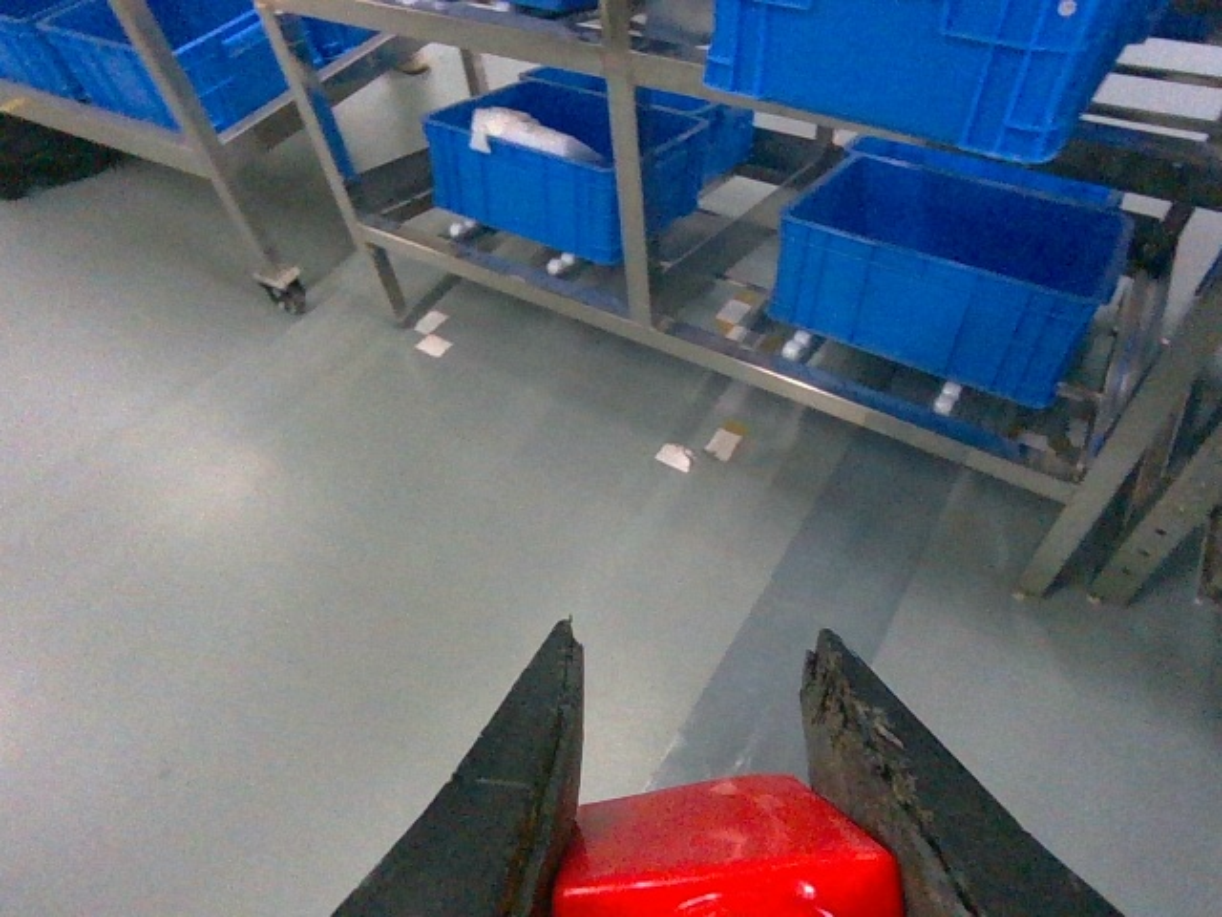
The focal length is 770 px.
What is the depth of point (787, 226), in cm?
107.4
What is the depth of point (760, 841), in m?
0.078
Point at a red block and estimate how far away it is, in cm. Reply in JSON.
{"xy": [739, 845], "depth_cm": 7.7}
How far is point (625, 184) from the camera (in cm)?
100.6
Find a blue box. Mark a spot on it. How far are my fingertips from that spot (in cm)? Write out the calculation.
Where the fingertips would meet: pixel (690, 651), depth ≈ 10.1 cm
Blue box: pixel (969, 281), depth ≈ 97.7 cm
Forward = object depth - fingertip depth = 97.7 - 10.1 = 87.6 cm
Right of the fingertips ≈ 43.7 cm
Down from the fingertips ≈ -27.8 cm
Total distance = √(forward² + right² + down²) = √(87.6² + 43.7² + (-27.8)²) = 101.8 cm
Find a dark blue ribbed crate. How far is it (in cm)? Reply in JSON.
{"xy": [548, 199], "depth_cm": 127.7}
